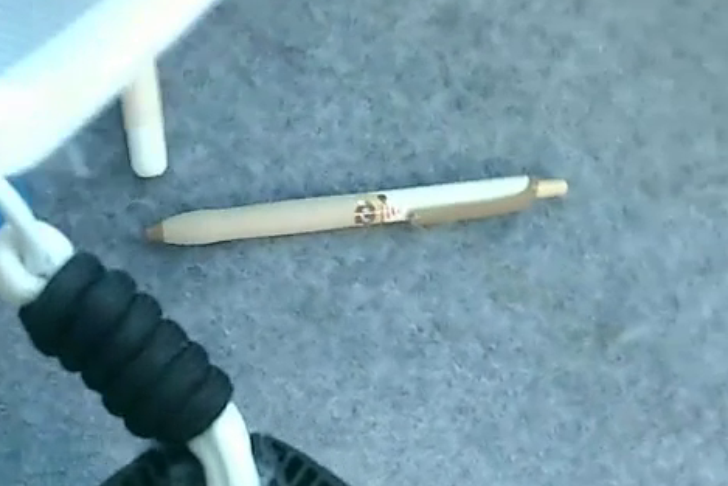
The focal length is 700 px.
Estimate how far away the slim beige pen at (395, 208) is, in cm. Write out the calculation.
Real size: about 14.8 cm
Opposite edges: (146, 234), (568, 191)
Size in the image = sqrt((568 - 146)^2 + (234 - 191)^2) = 424 px
Depth = focal length * real size / size in the image = 700 * 14.8 / 424 = 24.4 cm
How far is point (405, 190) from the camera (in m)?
0.239
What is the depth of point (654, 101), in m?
0.254
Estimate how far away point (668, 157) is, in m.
0.258
